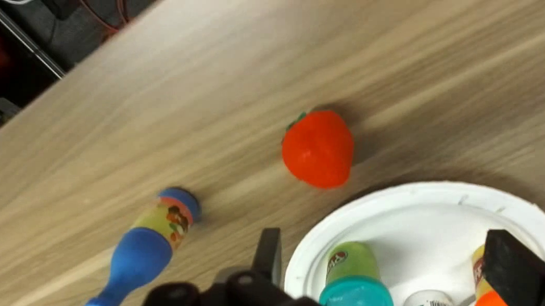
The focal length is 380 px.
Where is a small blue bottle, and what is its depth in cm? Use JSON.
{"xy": [149, 242], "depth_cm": 23.7}
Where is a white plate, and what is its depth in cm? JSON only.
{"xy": [422, 221], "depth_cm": 28.0}
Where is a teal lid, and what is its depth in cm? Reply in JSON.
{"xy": [355, 297], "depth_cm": 25.2}
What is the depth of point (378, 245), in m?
0.296
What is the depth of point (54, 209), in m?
0.312
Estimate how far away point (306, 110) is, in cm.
24.8
